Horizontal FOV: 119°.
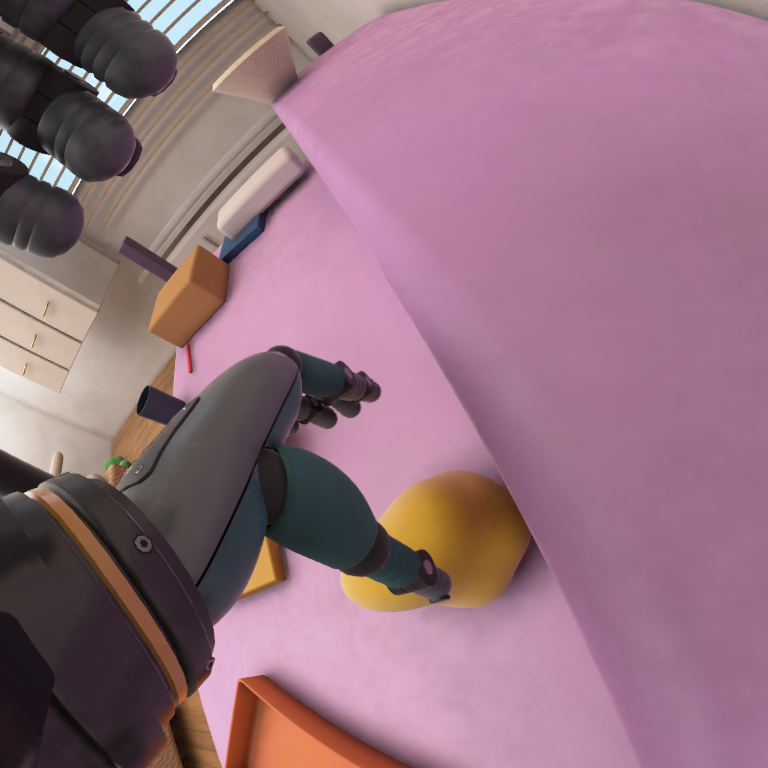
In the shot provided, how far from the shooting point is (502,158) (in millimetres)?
147

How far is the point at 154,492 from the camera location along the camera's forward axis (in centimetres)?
7.0

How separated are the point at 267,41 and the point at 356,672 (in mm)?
1025

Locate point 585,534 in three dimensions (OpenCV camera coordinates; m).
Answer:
(0.052, 0.039, 0.081)

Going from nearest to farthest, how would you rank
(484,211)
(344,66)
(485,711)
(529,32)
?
(484,211), (529,32), (485,711), (344,66)

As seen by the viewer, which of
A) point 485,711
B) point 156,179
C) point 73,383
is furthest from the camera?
point 73,383

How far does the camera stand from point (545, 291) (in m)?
0.11

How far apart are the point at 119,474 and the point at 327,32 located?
2.99 m

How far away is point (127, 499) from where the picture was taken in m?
0.06

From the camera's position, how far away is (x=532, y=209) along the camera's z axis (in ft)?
0.41

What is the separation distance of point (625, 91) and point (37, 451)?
4.70 meters

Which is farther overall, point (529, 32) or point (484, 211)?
point (529, 32)

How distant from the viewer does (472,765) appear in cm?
21.3

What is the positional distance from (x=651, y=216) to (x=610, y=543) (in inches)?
4.16

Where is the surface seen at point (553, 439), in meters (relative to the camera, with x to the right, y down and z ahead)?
(0.047, 0.015, 0.095)

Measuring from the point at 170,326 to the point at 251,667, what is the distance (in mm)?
809

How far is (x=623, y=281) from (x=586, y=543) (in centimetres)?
7.8

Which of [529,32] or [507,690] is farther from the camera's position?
[507,690]

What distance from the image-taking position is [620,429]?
3.27 inches

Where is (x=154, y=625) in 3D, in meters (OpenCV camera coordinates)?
(-0.039, 0.042, 0.046)

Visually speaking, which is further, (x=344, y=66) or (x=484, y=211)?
(x=344, y=66)

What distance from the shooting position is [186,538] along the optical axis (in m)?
0.06

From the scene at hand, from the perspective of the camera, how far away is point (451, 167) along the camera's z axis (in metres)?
0.17
